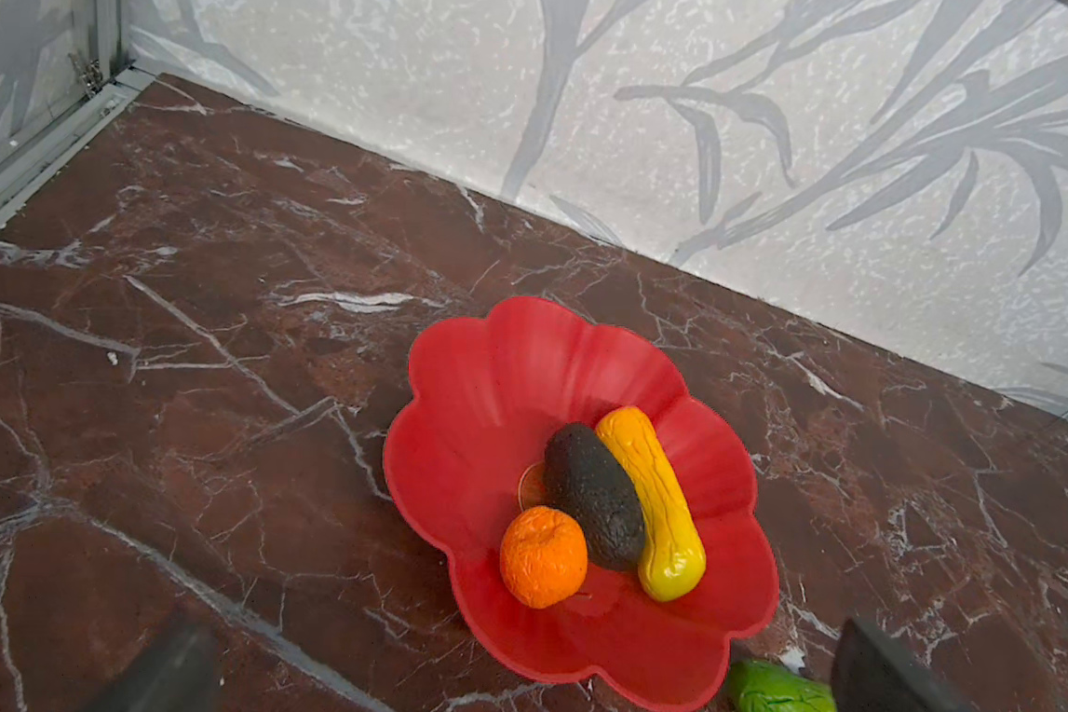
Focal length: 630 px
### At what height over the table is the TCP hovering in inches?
9.5

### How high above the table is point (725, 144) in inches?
4.8

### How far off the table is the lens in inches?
13.2

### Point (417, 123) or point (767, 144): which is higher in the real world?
point (767, 144)

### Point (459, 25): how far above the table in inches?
4.7

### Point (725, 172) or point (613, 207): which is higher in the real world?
point (725, 172)

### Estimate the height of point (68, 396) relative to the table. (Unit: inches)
0.0

